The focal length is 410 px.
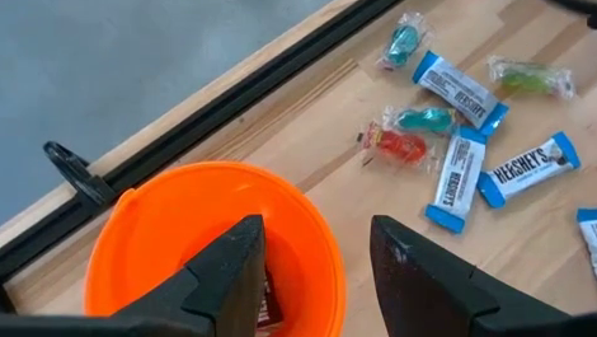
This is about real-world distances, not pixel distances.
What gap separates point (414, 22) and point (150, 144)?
281 mm

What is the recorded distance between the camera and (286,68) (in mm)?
386

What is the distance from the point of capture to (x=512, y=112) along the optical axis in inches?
15.22

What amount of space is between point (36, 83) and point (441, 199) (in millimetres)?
1460

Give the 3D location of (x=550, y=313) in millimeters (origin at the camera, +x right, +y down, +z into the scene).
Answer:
(38, 22, 62)

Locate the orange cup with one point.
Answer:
(193, 249)

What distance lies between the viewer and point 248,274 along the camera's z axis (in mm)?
78

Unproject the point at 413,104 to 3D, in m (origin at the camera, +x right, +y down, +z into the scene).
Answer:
(0.107, -0.060, 0.388)

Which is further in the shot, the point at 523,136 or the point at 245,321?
the point at 523,136

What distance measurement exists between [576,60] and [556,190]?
0.446 feet

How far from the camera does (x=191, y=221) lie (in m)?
0.27

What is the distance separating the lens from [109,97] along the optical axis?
1338mm

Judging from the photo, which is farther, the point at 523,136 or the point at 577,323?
the point at 523,136

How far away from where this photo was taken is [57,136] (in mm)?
1301

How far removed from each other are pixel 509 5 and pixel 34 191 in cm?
135.0

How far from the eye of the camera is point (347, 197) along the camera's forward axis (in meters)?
0.36

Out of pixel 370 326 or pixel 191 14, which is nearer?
pixel 370 326

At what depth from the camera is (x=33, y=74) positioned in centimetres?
136.5
